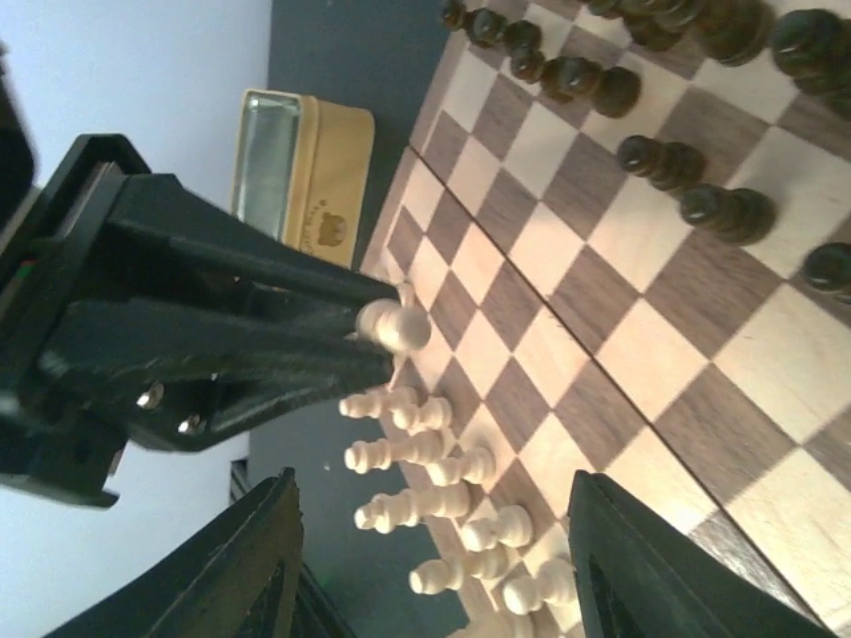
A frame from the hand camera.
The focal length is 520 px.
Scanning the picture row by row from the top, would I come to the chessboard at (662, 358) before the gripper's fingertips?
yep
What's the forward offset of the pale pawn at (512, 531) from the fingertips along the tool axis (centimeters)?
8.0 centimeters
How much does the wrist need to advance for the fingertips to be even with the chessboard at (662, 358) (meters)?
0.072 meters
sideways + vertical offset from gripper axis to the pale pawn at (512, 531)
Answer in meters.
right: 0.033 meters; down: 0.095 meters
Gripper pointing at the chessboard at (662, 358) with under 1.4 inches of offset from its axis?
nope
